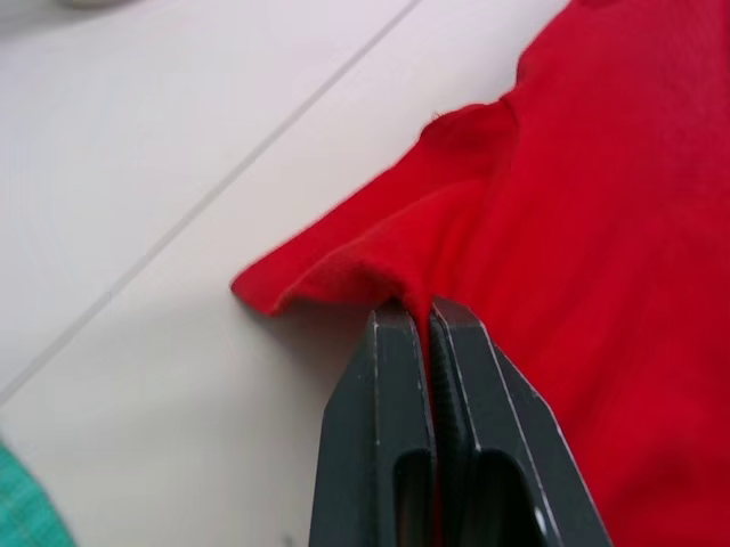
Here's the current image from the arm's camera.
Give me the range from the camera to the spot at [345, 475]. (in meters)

roughly 0.056 metres

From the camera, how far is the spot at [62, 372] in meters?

roughly 0.176 metres

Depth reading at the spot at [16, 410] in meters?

roughly 0.167 metres

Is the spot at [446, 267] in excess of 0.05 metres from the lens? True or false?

true

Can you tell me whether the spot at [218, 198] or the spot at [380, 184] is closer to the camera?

the spot at [380, 184]

